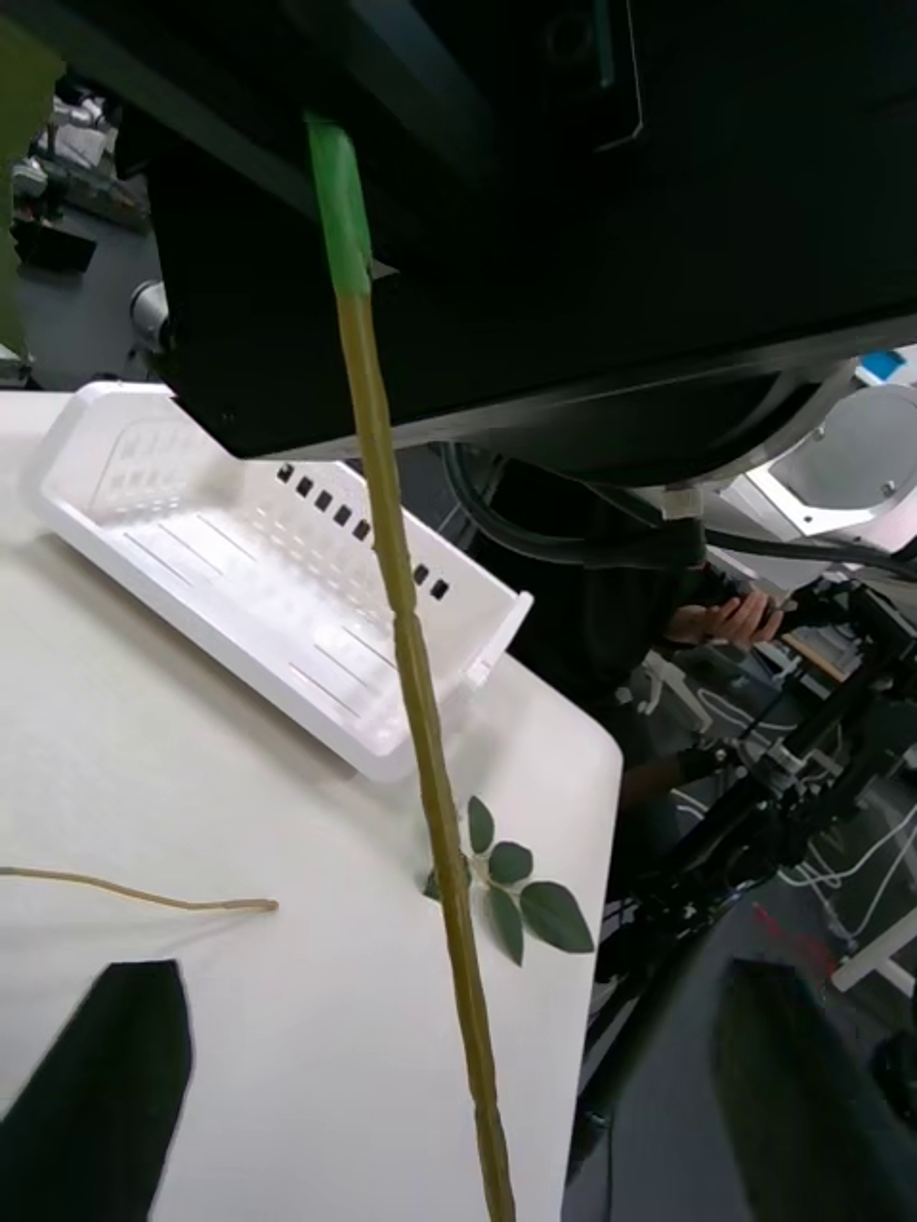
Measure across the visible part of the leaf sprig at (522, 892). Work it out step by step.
True span ≈ 11.6 cm
Endpoints: (472, 799), (550, 944)
Apparent span = sqrt((550 - 472)^2 + (944 - 799)^2) = 165 px
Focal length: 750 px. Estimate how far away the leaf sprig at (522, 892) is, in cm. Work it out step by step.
Depth = focal length * true span / apparent span = 750 * 11.6 / 165 = 52.7 cm
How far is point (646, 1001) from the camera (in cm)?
88.8
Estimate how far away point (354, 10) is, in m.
0.052
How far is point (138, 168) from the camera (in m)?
0.106
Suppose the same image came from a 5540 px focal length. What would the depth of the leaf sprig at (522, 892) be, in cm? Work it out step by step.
Depth = focal length * true span / apparent span = 5540 * 11.6 / 165 = 389.5 cm
